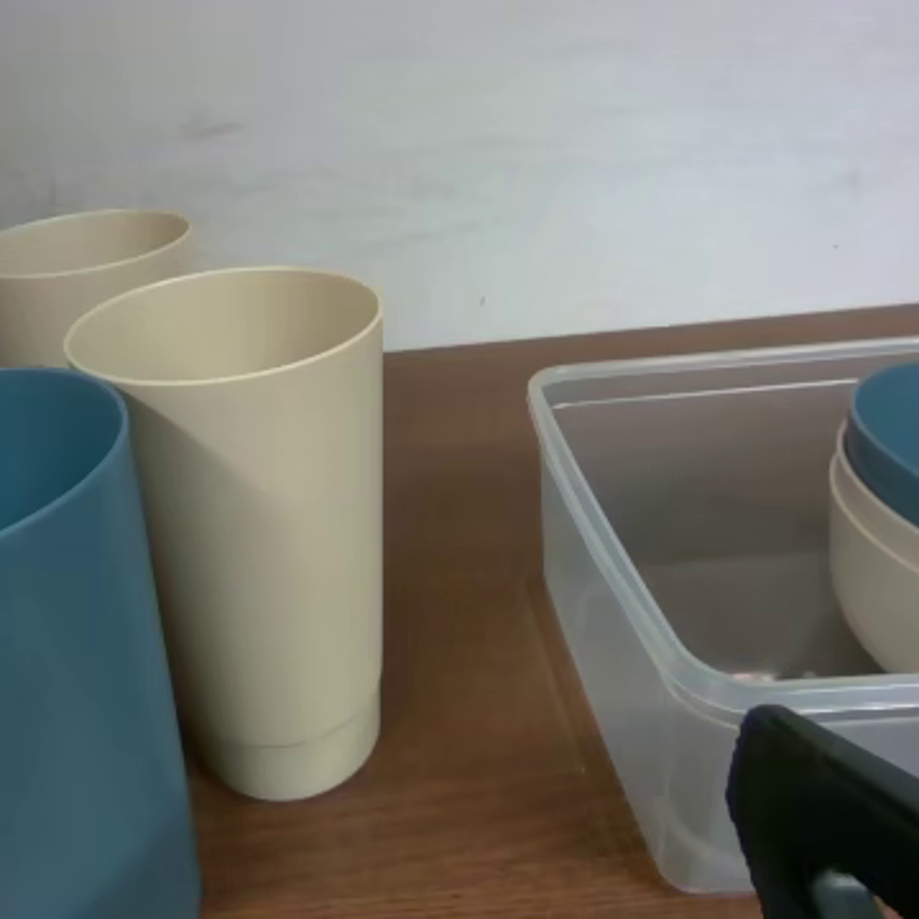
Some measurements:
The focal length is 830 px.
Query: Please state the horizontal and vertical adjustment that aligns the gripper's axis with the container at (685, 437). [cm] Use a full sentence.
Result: The alignment correction needed for the container at (685, 437) in the gripper's own frame is 14.7 cm to the right and 7.7 cm down.
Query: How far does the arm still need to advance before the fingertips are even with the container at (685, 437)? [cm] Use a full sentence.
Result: Ignoring sideways offset, the container at (685, 437) is ahead of the fingertips along the tool axis by 25.7 cm.
